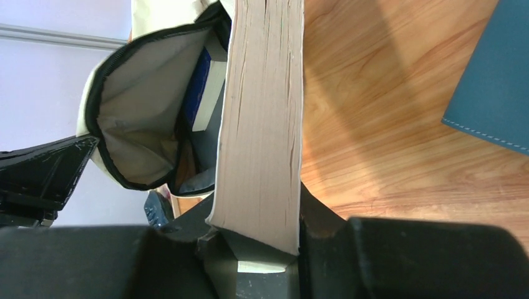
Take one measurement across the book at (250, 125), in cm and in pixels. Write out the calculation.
True size ≈ 2.5 cm
Opposite edges: (222, 124), (301, 127)
Size in pixels = √((301 - 222)² + (127 - 124)²) = 79 px
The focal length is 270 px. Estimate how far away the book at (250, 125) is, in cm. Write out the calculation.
Depth = focal length × true size / size in pixels = 270 × 2.5 / 79 = 8.5 cm
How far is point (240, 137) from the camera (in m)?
0.081
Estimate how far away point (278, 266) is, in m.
0.091
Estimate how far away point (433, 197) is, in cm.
19.5
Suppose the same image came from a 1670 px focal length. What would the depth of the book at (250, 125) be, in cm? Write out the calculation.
Depth = focal length × true size / size in pixels = 1670 × 2.5 / 79 = 52.8 cm
